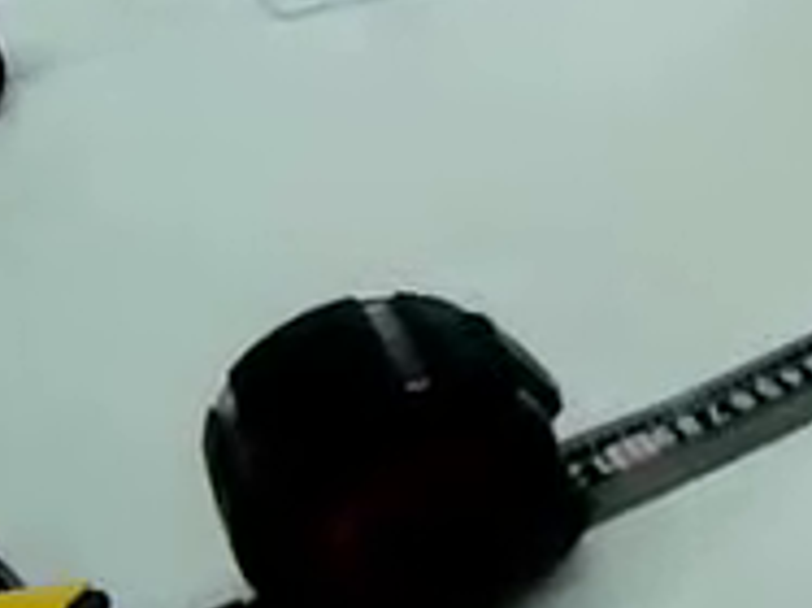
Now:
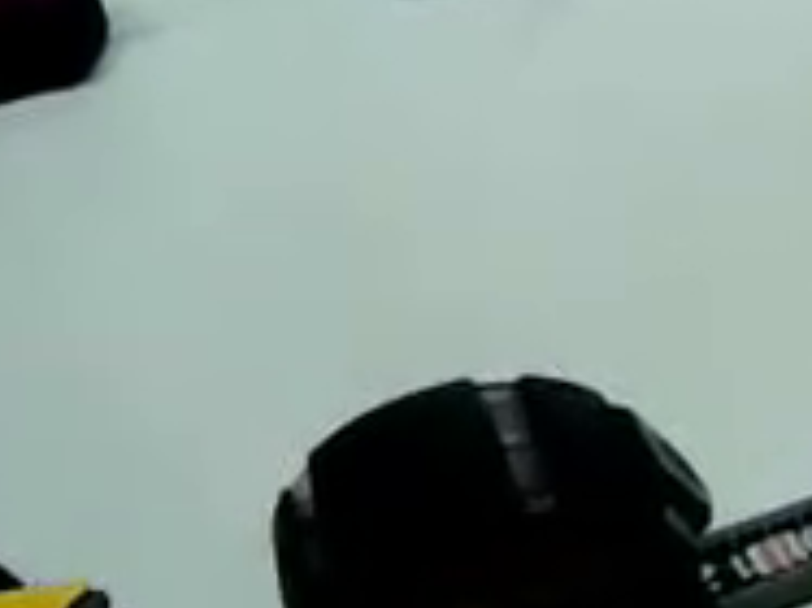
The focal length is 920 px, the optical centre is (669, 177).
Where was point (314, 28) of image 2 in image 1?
[195, 55]
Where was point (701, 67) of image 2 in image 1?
[546, 60]
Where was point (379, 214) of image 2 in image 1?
[268, 211]
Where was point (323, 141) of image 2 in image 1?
[212, 152]
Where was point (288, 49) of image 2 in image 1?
[173, 76]
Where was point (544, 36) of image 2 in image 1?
[404, 45]
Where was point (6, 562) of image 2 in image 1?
out of view
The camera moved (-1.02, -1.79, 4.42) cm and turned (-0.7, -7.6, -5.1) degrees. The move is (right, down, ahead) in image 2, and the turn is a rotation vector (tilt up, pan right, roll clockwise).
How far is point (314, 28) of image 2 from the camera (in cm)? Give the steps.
In image 1: (195, 55)
Lens distortion: too large to triangulate
Estimated depth ≈ 46.3 cm
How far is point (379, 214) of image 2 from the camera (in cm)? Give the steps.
In image 1: (268, 211)
Lens distortion: too large to triangulate
Estimated depth ≈ 34.1 cm
